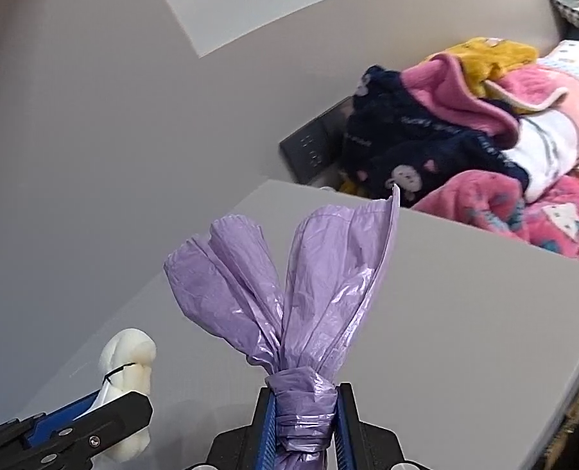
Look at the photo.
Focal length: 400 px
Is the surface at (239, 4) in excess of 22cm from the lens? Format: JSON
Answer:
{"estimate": true}
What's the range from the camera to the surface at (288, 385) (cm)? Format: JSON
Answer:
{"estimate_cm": 10.3}
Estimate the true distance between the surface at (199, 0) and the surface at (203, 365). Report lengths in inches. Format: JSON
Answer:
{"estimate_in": 18.7}
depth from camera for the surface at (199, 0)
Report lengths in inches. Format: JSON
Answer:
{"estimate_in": 18.6}
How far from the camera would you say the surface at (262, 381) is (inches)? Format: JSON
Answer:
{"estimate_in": 12.0}
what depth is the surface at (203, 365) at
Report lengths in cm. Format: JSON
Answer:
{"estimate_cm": 35.1}
